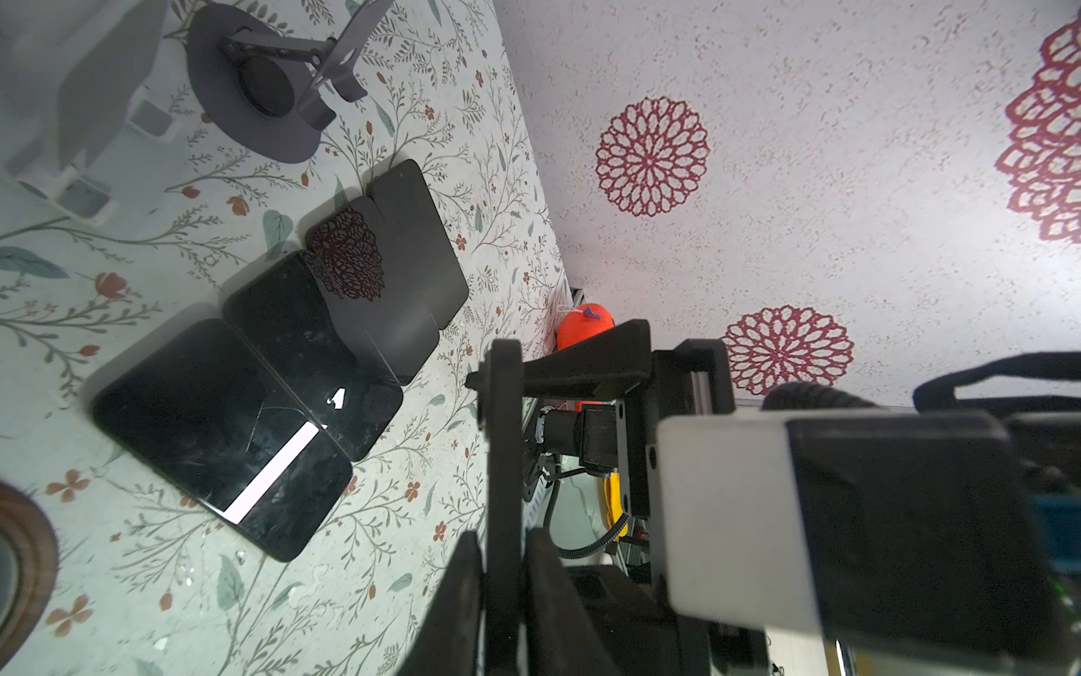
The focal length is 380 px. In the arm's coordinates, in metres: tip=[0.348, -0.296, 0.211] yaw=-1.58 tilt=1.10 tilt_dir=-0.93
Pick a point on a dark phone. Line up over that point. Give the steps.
Dark phone: pixel (200, 412)
Where the gripper would land: (180, 459)
Offset right in the picture ≈ 0.008 m
Offset up in the picture ≈ 0.023 m
Picture right, in the arm's axes = (cos(yaw), sin(yaw)) = (cos(-1.58), sin(-1.58)) = (-0.009, -1.000)
Picture up, in the arm's axes = (-sin(yaw), cos(yaw)) = (1.000, -0.009)
Move = offset right × picture right + offset up × picture up = 0.008 × (-0.009, -1.000) + 0.023 × (1.000, -0.009) = (0.023, -0.008) m
Goal = tip + move = (0.348, -0.296) + (0.023, -0.008) = (0.371, -0.304) m
Distance to move = √(0.023² + (-0.008)²) = 0.024 m
Already lined up (within 0.02 m)? 0.024 ≥ 0.02, so no
